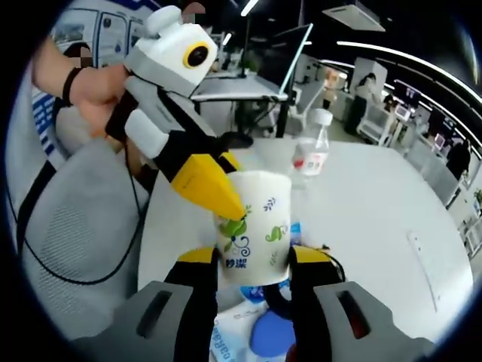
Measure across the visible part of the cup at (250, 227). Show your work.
Physical size: about 5.3 cm
Opposite edges: (215, 227), (289, 228)
Apparent size = sqrt((289 - 215)^2 + (228 - 227)^2) = 74 px
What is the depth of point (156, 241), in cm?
20.9
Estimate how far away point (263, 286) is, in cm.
16.6
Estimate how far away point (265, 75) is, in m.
0.501
